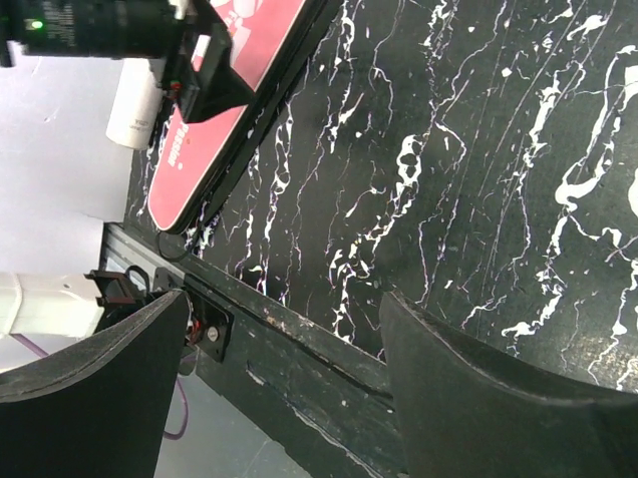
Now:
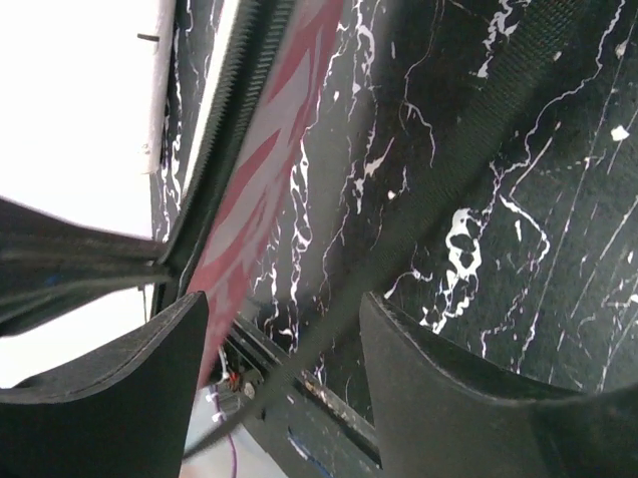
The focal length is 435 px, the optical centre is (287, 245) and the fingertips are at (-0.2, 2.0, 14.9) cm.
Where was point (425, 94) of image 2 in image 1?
[388, 60]
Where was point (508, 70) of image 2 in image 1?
[442, 40]
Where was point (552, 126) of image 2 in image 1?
[468, 72]
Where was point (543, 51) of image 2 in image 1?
[463, 27]
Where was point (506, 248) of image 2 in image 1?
[438, 157]
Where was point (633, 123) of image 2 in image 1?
[513, 65]
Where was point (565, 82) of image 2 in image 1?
[476, 45]
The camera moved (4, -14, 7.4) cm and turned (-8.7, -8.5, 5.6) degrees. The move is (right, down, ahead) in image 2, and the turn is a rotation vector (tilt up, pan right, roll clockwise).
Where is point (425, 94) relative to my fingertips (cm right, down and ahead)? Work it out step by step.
In image 1: (388, 60)
Lens distortion: small
Without the rotation = (388, 60) rotated by (8.7, 8.5, -5.6) degrees = (446, -49)
Parallax in y = -49 - 94 = -143 px
Pixels from centre = -49 - 245 = -294 px
Depth = (focal length * move down - pixels from centre * move ahead) / parallax = (435 * (-14) - (-294) * 7.4) / (-143) = (-6090 - (-2175.6)) / (-143) = -3914.4 / (-143) = 27.4 cm
Right of the camera = (x - centre x) * depth / focal length = (425 - 287) * 27.4 / 435 = 8.7 cm
Down from the camera = (y - centre y) * depth / focal length = (94 - 245) * 27.4 / 435 = -9.5 cm
From the fingertips = (right, down, depth) - fingertips = (8.7, -9.5, 27.4) - (-0.2, 2.0, 14.9) = (8.9, -11.5, 12.5) cm
Is that point where the fingertips would close? no
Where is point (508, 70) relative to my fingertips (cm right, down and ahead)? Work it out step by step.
In image 1: (442, 40)
Lens distortion: small
Without the rotation = (442, 40) rotated by (8.7, 8.5, -5.6) degrees = (511, -87)
Parallax in y = -87 - 70 = -157 px
Pixels from centre = -87 - 245 = -332 px
Depth = (focal length * move down - pixels from centre * move ahead) / parallax = (435 * (-14) - (-332) * 7.4) / (-157) = (-6090 - (-2456.8)) / (-157) = -3633.2 / (-157) = 23.1 cm
Right of the camera: about 11.9 cm
Down from the camera: about -9.4 cm
From the fingertips = (right, down, depth) - fingertips = (11.9, -9.4, 23.1) - (-0.2, 2.0, 14.9) = (12.1, -11.4, 8.2) cm
Is that point where the fingertips would close? no
